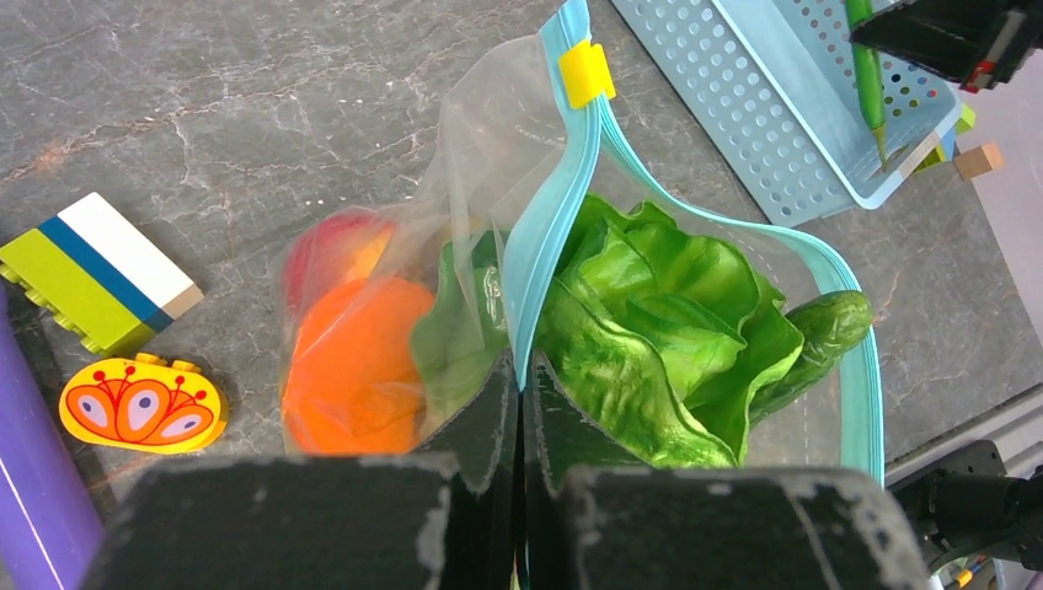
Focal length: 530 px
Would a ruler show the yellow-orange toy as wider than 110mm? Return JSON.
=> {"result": false}
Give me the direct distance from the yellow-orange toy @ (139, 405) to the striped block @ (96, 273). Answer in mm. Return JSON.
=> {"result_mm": 66}
